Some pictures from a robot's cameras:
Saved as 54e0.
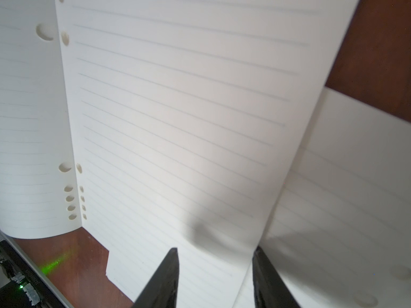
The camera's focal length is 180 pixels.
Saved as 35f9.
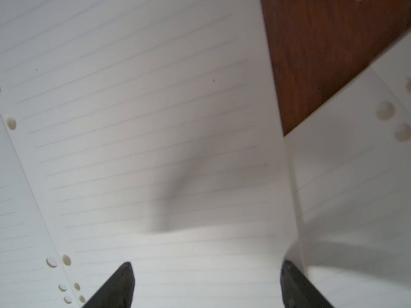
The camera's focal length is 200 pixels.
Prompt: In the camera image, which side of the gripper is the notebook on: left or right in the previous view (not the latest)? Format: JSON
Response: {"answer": "left"}

